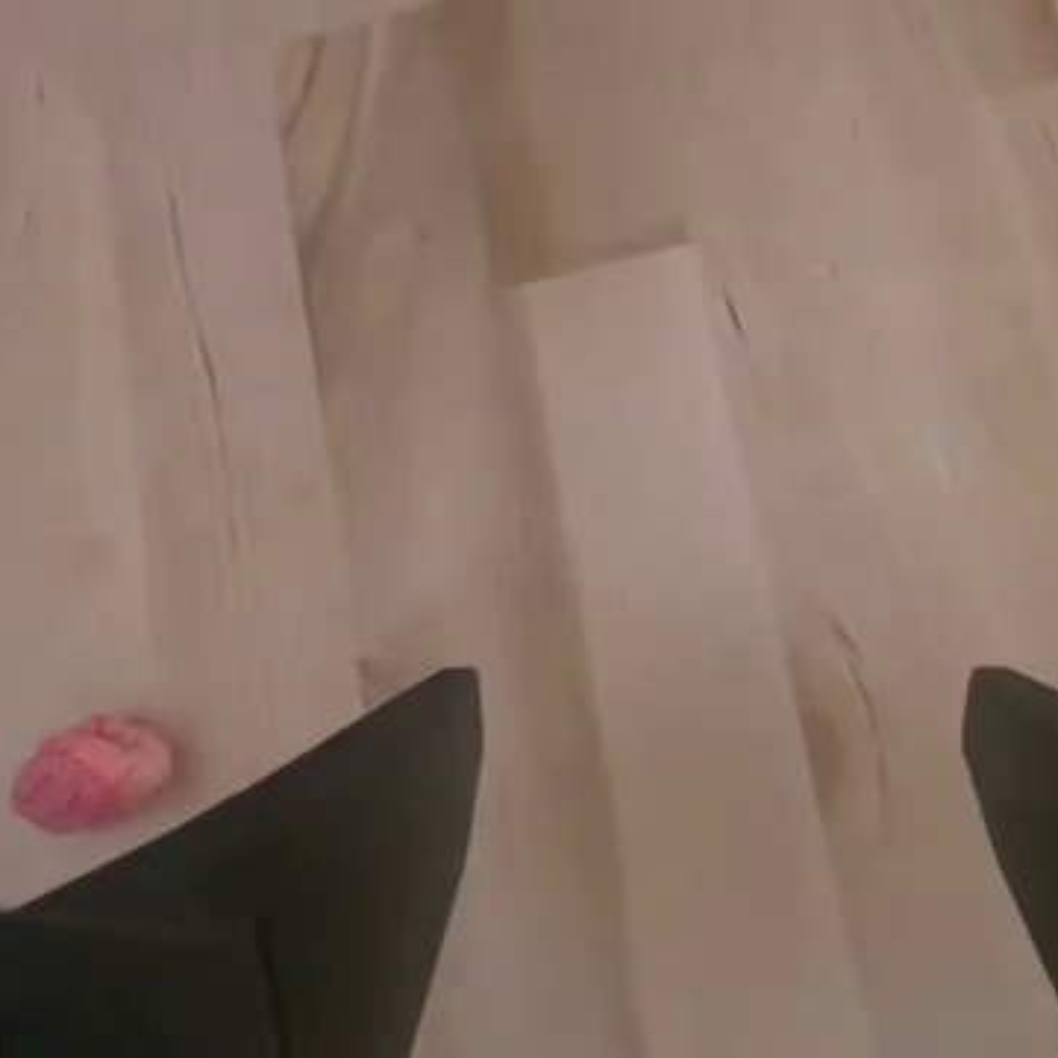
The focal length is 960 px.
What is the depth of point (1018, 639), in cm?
20.0
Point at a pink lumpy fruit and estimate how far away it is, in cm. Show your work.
Location: (98, 768)
Opposite edges: (71, 727), (109, 822)
Size in the image = √((109 - 71)² + (822 - 727)²) = 102 px
Real size ≈ 2.2 cm
Distance = focal length × real size / size in the image = 960 × 2.2 / 102 = 20.7 cm
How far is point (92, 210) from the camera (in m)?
0.239
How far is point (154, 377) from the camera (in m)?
0.229
